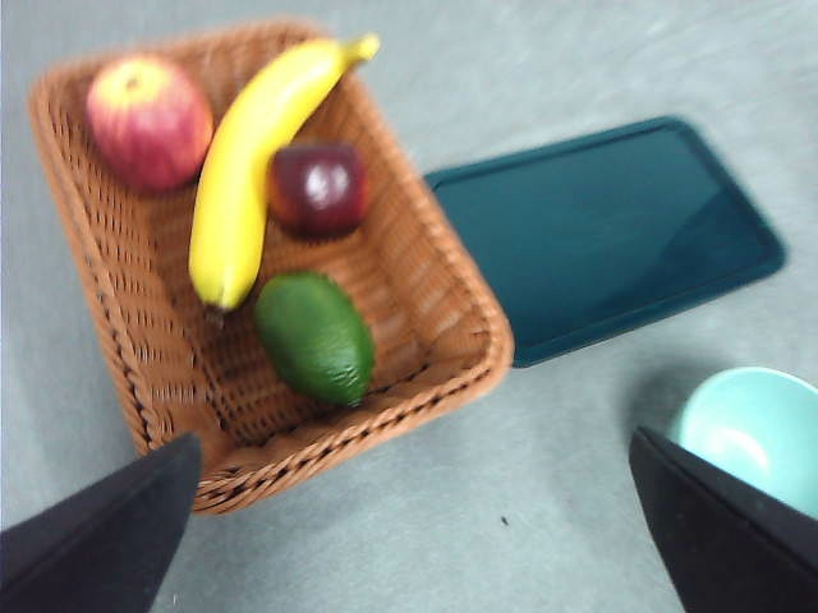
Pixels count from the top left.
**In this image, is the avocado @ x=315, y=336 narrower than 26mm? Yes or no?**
No.

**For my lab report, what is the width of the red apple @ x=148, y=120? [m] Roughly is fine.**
~0.07m.

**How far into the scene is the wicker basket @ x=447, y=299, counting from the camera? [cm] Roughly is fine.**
~35cm.

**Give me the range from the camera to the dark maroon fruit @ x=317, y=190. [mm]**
~342mm.

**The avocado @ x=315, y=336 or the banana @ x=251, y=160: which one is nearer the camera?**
The avocado.

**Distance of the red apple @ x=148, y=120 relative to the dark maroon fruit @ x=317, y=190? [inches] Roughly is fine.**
~4in.

